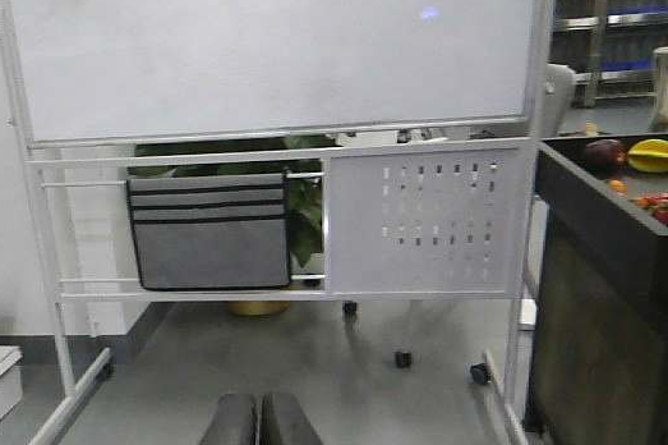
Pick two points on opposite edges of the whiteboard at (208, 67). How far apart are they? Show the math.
Actual size ≈ 115.5 cm
Edge pixels: (18, 67), (529, 67)
Size in pixels = 529 − 18 = 511 px
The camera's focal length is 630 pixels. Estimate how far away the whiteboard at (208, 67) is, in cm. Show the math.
Depth = focal length × actual size / size in pixels = 630 × 115.5 / 511 = 142.4 cm
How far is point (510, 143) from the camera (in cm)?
139.1
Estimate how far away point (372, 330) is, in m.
2.29
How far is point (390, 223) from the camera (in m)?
1.51
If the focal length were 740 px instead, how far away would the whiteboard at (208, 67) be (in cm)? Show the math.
Depth = focal length × actual size / size in pixels = 740 × 115.5 / 511 = 167.3 cm
